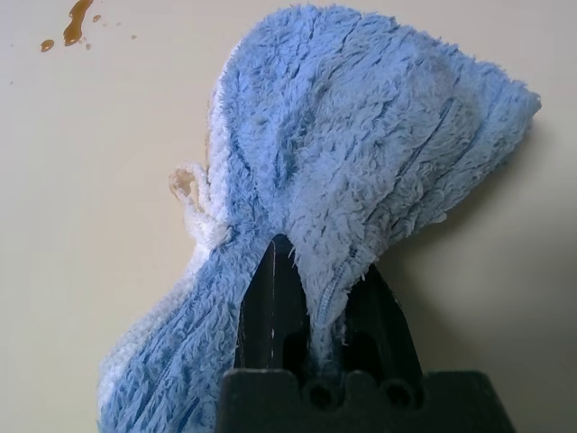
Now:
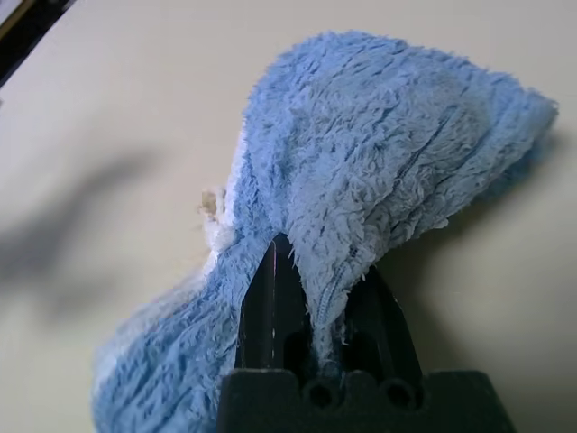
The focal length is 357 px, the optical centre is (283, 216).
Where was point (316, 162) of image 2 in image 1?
moved
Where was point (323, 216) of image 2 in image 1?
moved
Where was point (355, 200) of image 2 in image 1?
moved
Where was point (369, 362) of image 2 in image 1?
on the gripper
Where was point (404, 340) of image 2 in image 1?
on the gripper
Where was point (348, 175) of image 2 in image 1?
moved
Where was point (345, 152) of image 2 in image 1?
moved
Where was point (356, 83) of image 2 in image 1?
moved
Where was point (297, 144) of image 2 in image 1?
moved
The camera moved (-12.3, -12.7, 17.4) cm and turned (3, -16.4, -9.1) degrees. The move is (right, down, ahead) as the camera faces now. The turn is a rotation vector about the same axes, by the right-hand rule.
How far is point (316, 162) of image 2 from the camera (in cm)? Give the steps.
In image 1: it moved, so can't triangulate
Estimated depth ≈ 10.3 cm
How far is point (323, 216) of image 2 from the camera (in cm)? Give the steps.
In image 1: it moved, so can't triangulate
Estimated depth ≈ 9.3 cm
